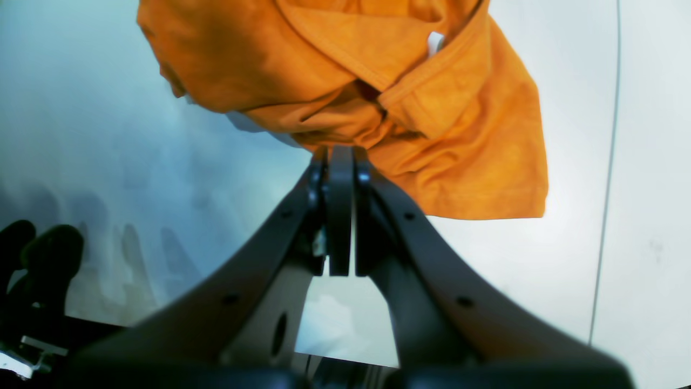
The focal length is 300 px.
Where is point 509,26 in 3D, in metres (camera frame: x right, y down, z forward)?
(0.107, -0.110, 0.193)

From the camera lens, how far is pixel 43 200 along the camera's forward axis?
33.3 centimetres

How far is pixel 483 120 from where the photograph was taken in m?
0.202

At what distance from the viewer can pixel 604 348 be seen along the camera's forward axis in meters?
0.215

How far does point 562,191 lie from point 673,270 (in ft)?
0.294

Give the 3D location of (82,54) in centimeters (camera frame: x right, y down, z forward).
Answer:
(-25.4, -13.5, 28.1)

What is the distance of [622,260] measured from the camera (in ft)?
0.664

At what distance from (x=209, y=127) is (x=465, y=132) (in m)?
0.214

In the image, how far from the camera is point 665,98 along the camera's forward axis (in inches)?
7.08

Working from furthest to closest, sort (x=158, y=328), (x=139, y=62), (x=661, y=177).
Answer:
(x=139, y=62) → (x=661, y=177) → (x=158, y=328)

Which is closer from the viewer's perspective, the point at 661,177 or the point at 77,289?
the point at 661,177

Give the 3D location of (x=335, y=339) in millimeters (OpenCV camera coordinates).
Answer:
(-10, 132, 271)

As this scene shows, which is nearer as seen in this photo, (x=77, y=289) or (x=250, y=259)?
(x=250, y=259)

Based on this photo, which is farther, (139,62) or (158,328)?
(139,62)

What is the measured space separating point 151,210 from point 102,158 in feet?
0.242

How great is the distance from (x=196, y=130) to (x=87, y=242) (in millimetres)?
201

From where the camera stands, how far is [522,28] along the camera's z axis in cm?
19.1

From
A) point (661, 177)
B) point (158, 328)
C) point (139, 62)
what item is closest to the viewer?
point (158, 328)

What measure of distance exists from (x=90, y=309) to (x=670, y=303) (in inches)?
21.80

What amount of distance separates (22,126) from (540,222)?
0.514 metres

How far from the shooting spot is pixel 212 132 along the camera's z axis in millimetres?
264

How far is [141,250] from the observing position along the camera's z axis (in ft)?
1.019

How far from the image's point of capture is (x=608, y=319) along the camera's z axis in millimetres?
211
